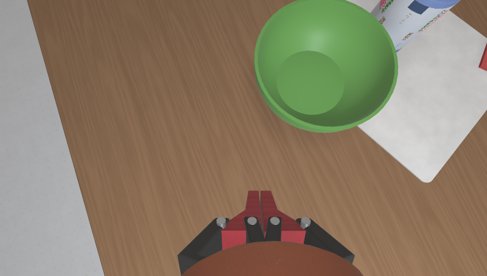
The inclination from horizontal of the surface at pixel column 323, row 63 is 0 degrees.
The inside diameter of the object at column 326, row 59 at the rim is 0.15 meters.
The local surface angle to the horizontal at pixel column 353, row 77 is 41 degrees.
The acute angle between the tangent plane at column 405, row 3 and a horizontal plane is 90 degrees.
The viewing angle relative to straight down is 10 degrees.
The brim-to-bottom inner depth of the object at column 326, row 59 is 0.06 meters.
